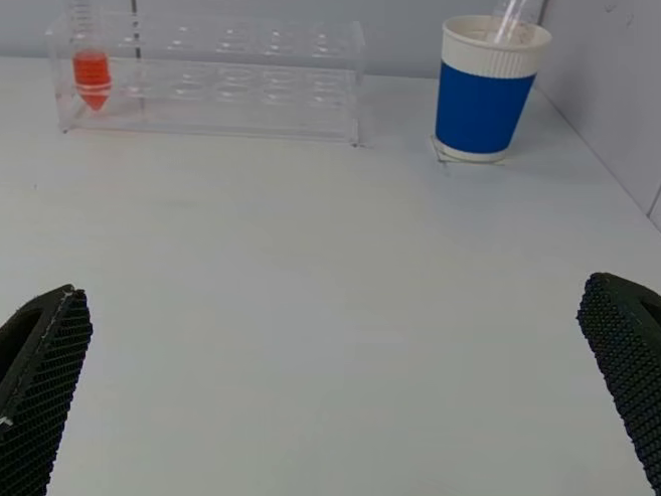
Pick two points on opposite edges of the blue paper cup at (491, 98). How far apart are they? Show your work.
True size ≈ 8.7 cm
Edges: (486, 161), (496, 45)
Apparent size = √((496 - 486)² + (161 - 45)²) = 116 px
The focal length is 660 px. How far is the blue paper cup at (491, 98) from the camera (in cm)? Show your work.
Depth = focal length · true size / apparent size = 660 · 8.7 / 116 = 49.5 cm
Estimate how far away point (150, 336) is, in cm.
32.7
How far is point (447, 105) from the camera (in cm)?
49.2
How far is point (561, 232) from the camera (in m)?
0.427
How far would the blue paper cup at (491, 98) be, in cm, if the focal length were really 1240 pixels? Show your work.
Depth = focal length · true size / apparent size = 1240 · 8.7 / 116 = 93.0 cm
